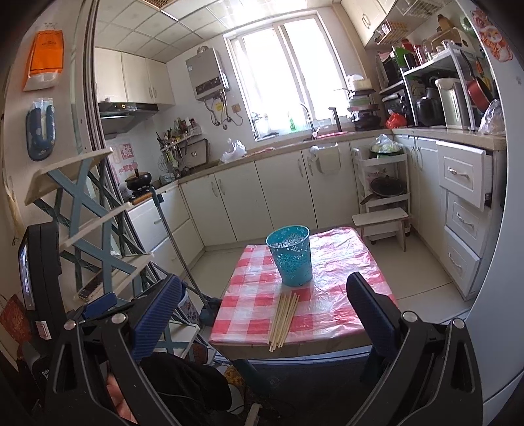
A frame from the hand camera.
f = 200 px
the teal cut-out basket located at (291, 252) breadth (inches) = 4.3
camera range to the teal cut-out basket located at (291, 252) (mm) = 545
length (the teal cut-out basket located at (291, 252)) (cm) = 19.4
